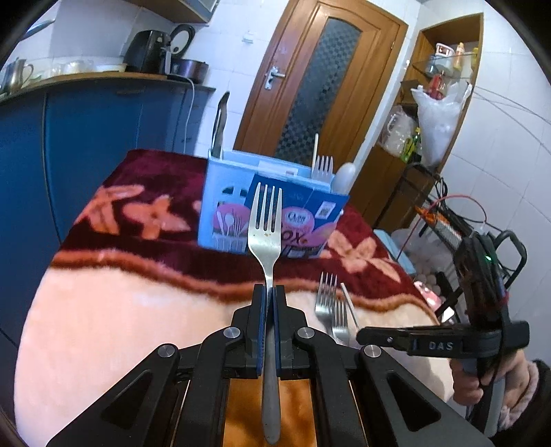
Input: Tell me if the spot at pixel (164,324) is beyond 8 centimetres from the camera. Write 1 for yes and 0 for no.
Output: 1
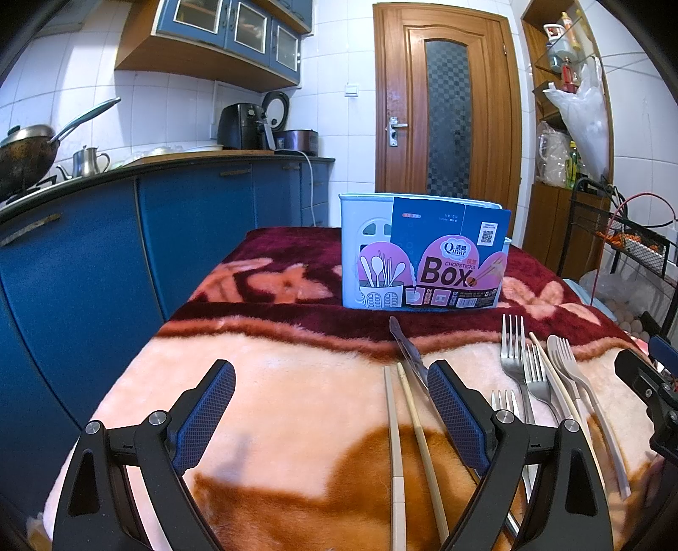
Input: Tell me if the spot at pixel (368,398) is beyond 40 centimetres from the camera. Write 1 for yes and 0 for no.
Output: 0
